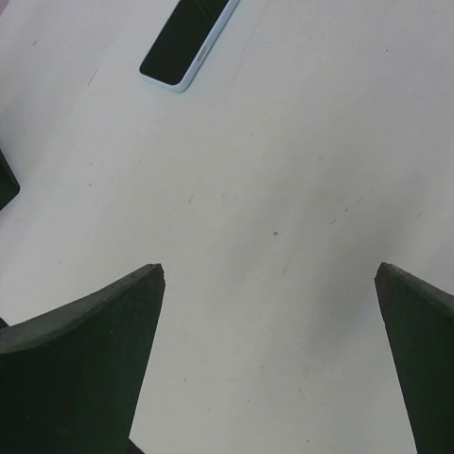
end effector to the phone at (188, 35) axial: 37 centimetres
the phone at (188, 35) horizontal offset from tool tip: Left: 10 centimetres
